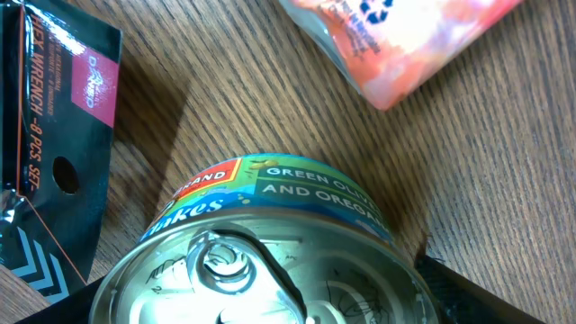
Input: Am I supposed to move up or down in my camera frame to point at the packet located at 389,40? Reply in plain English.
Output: Shift up.
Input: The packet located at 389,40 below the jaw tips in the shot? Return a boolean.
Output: False.
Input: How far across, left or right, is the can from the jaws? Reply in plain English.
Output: 4 millimeters left, roughly.
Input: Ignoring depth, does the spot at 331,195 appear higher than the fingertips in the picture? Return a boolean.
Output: True.
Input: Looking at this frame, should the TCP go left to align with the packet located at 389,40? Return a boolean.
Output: false
